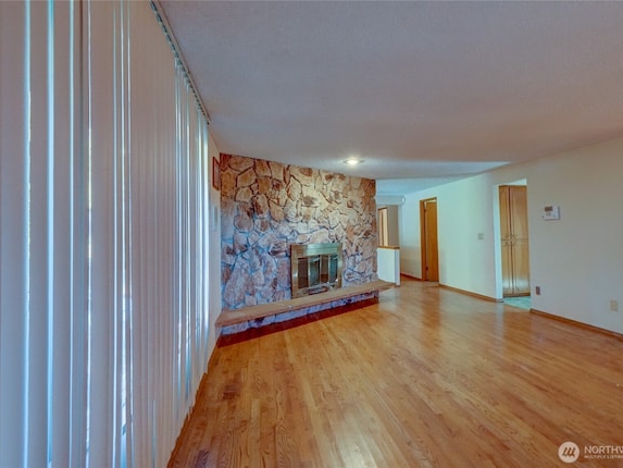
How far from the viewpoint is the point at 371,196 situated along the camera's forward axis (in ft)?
19.0

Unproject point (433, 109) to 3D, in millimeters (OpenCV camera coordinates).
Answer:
(952, -973, 2509)

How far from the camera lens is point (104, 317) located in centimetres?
92

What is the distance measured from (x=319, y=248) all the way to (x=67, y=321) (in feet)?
13.6

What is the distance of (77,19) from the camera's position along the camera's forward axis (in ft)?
2.64

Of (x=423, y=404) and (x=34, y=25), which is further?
(x=423, y=404)

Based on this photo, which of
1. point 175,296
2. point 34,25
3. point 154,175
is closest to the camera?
point 34,25

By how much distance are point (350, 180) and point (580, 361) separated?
373 centimetres

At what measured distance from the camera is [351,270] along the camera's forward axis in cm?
540

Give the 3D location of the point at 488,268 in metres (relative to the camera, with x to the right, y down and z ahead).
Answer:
(2.95, 0.57, 5.34)

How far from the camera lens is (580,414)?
203cm

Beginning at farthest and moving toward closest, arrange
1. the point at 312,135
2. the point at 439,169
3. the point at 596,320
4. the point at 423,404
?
the point at 439,169
the point at 596,320
the point at 312,135
the point at 423,404

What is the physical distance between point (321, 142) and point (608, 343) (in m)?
3.60

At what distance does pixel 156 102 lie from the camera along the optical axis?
1.39 meters

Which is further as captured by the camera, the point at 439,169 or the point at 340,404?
the point at 439,169

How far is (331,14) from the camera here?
1.40 m

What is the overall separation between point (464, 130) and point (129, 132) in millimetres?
2911

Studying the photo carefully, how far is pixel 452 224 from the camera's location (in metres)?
6.30

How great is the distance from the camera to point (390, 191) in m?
7.40

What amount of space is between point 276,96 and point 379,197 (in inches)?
249

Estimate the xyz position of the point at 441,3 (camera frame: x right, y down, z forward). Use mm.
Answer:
(543, -958, 1337)

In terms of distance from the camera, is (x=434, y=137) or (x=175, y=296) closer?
(x=175, y=296)

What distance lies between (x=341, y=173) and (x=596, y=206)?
3243mm
